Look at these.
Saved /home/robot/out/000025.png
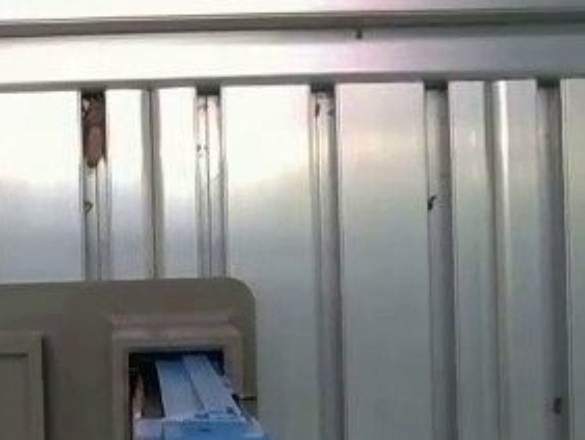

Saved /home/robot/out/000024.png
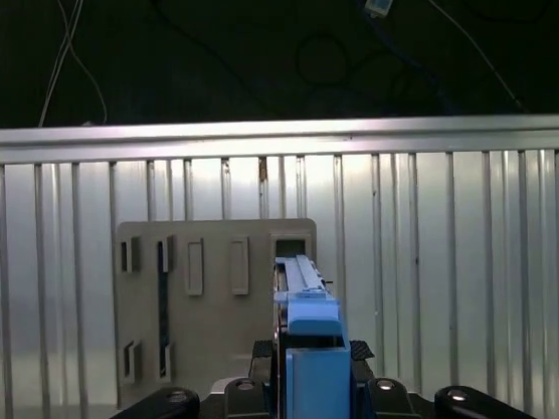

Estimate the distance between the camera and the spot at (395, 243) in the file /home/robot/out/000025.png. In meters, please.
0.297
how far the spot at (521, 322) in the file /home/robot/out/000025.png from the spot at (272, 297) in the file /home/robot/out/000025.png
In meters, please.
0.088
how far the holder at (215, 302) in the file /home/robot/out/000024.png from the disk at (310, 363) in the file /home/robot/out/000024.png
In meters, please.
0.303
